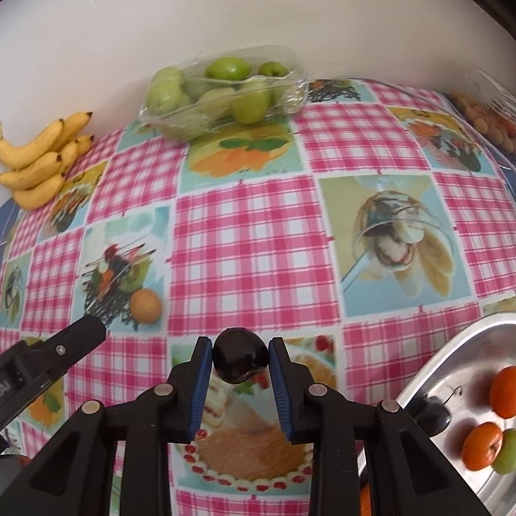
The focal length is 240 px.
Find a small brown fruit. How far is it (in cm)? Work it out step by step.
Position in the image: (145, 305)
Opposite edges: (146, 288), (146, 324)
Apparent size = 324 - 288 = 36 px
True size ≈ 2.6 cm
Depth = focal length * true size / apparent size = 240 * 2.6 / 36 = 17.3 cm
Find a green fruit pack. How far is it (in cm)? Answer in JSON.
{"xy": [220, 93], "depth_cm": 19.0}
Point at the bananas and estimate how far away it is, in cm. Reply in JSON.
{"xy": [42, 162], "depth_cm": 24.5}
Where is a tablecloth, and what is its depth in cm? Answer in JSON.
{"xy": [253, 246], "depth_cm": 18.1}
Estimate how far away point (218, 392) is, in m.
0.153
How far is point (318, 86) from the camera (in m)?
0.237
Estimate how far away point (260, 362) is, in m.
0.116
